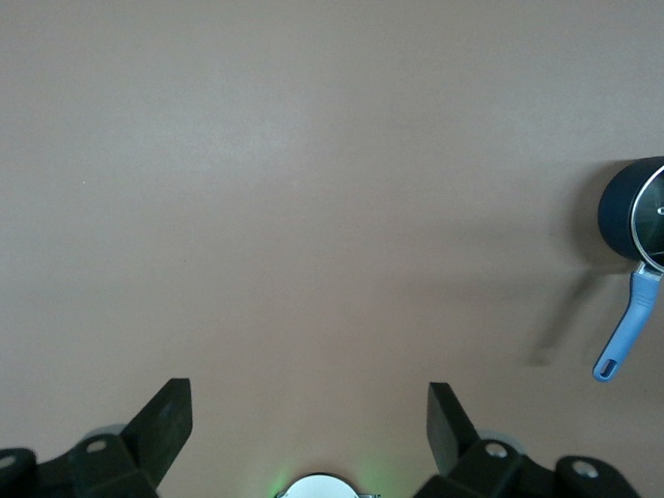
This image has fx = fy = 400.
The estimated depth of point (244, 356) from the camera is 0.70 metres.
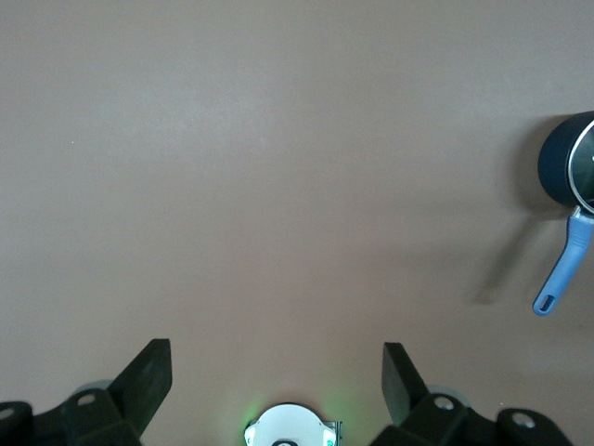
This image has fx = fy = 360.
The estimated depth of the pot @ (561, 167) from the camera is 0.55 metres.
